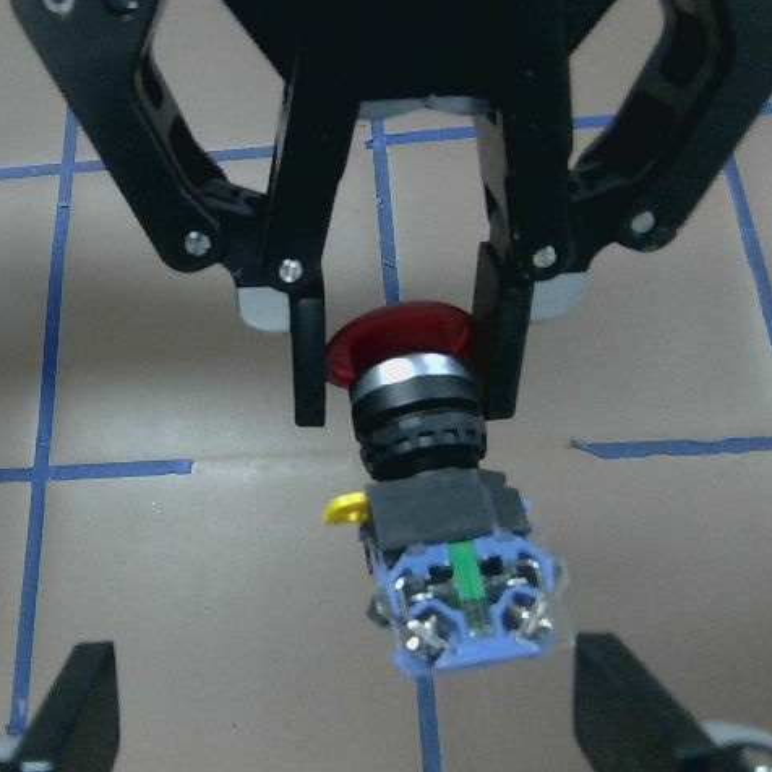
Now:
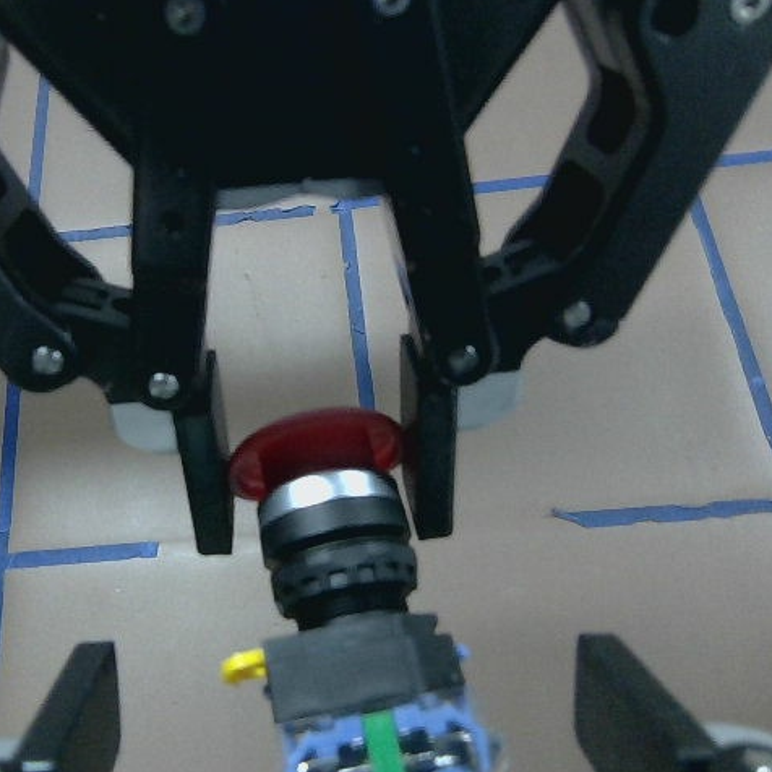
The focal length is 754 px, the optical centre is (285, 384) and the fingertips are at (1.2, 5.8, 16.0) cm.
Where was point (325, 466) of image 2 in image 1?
[410, 350]
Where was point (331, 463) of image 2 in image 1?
[415, 348]
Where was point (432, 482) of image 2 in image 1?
[502, 368]
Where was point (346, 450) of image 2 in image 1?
[427, 338]
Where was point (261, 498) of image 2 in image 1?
[352, 381]
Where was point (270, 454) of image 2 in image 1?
[359, 344]
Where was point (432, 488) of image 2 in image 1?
[502, 373]
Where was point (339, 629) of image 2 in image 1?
[428, 478]
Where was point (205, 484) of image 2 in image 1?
[310, 361]
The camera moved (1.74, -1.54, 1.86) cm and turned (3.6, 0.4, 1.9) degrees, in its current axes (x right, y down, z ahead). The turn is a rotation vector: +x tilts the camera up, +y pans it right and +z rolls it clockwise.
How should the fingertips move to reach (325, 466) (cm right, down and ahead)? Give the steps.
Same point in image 1: (410, 350)
Lens distortion: small
With the camera's turn undone = (410, 350) rotated by (-3.6, -0.4, -1.9) degrees = (404, 393)
Disparity in x = 404 − 325 = 79 px
Pixels from centre = 404 − 285 = 119 px
Depth = (focal length × move right − pixels from centre × move ahead) / disparity = (754 × 1.74 − 119 × 1.86) / 79 = (1311.96 − 221.34) / 79 = 1090.62 / 79 = 13.8 cm
Right of the camera = (x − centre x) × depth / focal length = (325 − 285) × 13.8 / 754 = 0.7 cm
Down from the camera = (y − centre y) × depth / focal length = (466 − 384) × 13.8 / 754 = 1.5 cm
Offset = (right, down, depth) − fingertips = (0.7, 1.5, 13.8) − (1.2, 5.8, 16.0) = (-0.5, -4.3, -2.2) cm
Between the fingers? no
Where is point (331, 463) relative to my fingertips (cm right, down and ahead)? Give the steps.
Same point in image 1: (415, 348)
Lens distortion: small
With the camera's turn undone = (415, 348) rotated by (-3.6, -0.4, -1.9) degrees = (409, 391)
Disparity in x = 409 − 331 = 78 px
Pixels from centre = 409 − 285 = 124 px
Depth = (focal length × move right − pixels from centre × move ahead) / disparity = (754 × 1.74 − 124 × 1.86) / 78 = (1311.96 − 230.64) / 78 = 1081.32 / 78 = 13.9 cm
Right of the camera = (x − centre x) × depth / focal length = (331 − 285) × 13.9 / 754 = 0.8 cm
Down from the camera = (y − centre y) × depth / focal length = (463 − 384) × 13.9 / 754 = 1.5 cm
Offset = (right, down, depth) − fingertips = (0.8, 1.5, 13.9) − (1.2, 5.8, 16.0) = (-0.4, -4.3, -2.1) cm
Between the fingers? no
